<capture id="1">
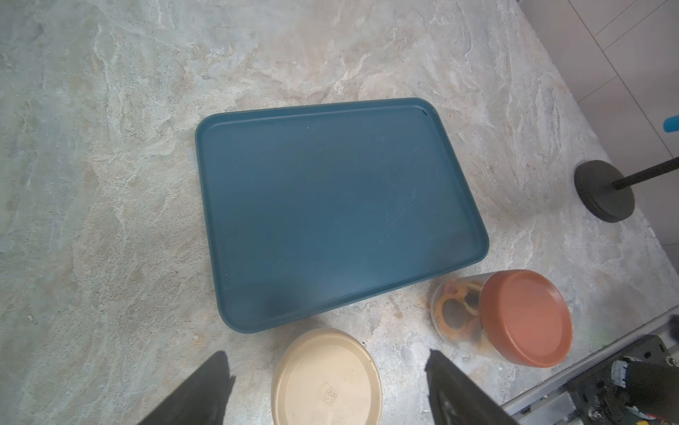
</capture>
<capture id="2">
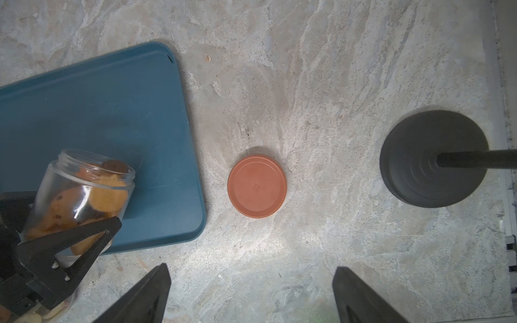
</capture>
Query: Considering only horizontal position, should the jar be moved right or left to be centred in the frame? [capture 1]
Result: Left.
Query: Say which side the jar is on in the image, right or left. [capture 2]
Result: Left.
